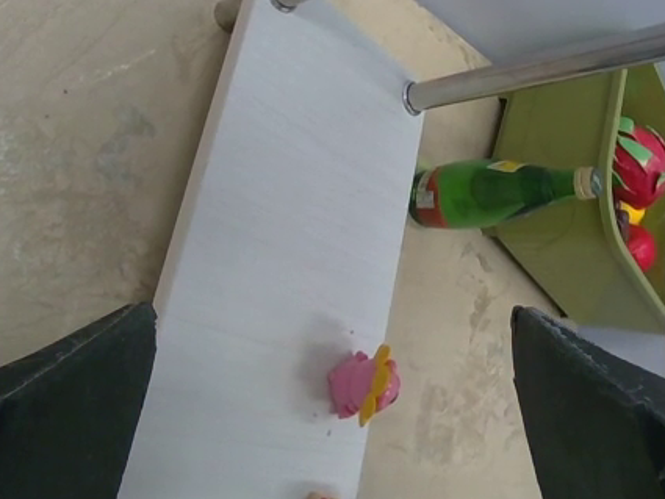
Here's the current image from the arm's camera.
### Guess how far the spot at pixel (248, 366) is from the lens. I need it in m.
0.399 meters

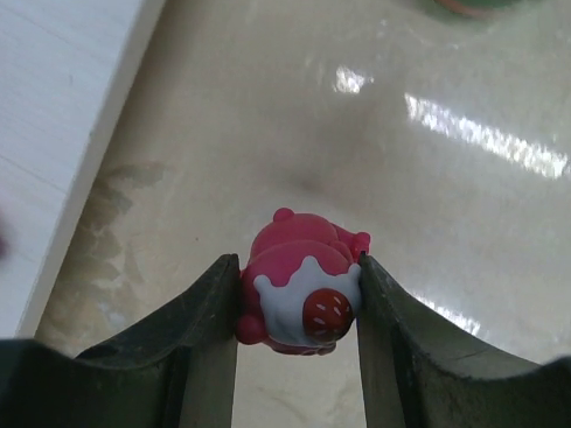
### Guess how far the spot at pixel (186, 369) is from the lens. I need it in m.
0.069 meters

